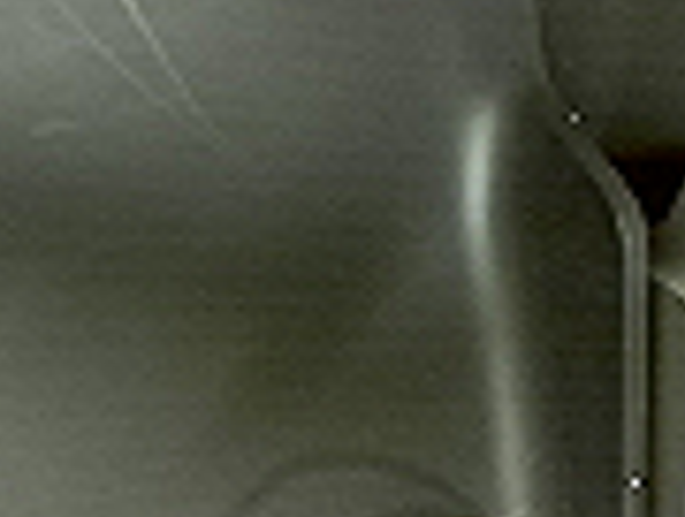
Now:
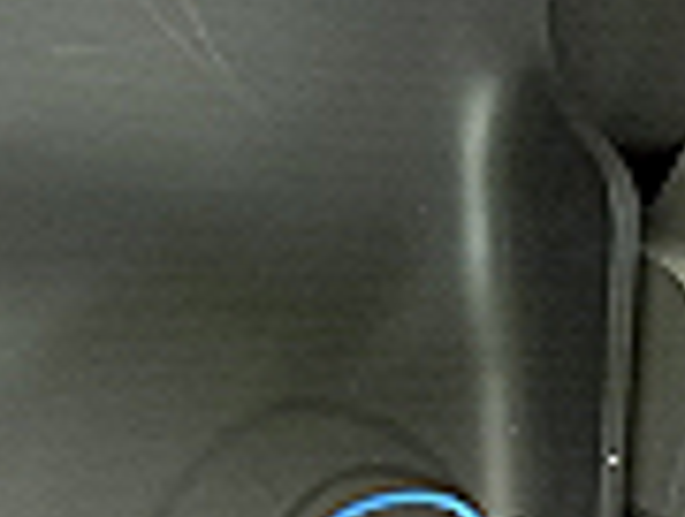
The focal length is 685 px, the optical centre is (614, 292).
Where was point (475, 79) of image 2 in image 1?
[470, 106]
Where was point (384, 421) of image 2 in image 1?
[403, 464]
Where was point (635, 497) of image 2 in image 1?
[657, 514]
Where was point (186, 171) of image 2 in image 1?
[181, 237]
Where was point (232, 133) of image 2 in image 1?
[224, 192]
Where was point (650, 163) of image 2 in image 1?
[649, 166]
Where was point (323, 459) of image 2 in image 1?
[345, 509]
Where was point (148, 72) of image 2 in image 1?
[131, 139]
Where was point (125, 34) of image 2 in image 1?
[104, 102]
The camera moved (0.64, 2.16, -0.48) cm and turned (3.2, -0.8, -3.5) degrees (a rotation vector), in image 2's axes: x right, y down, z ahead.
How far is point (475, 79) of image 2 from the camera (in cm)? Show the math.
In image 1: (470, 106)
Lens distortion: small
With the camera's turn undone = (470, 106) rotated by (-3.2, 0.8, 3.5) degrees = (492, 139)
Disparity in y = 139 − 79 = 60 px
Pixels from centre = 139 − 292 = -153 px
Depth = (focal length × move down − pixels from centre × move ahead) ÷ disparity = (685 × 2.16 − (-153) × (-0.48)) ÷ 60 = (1479.6 − 73.44) ÷ 60 = 1406.16 ÷ 60 = 23.4 cm
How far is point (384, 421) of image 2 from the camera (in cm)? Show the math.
In image 1: (403, 464)
Lens distortion: small
With the camera's turn undone = (403, 464) rotated by (-3.2, 0.8, 3.5) degrees = (399, 491)
Disparity in y = 491 − 421 = 70 px
Pixels from centre = 491 − 292 = 199 px
Depth = (focal length × move down − pixels from centre × move ahead) ÷ disparity = (685 × 2.16 − 199 × (-0.48)) ÷ 70 = (1479.6 − (-95.52)) ÷ 70 = 1575.12 ÷ 70 = 22.5 cm
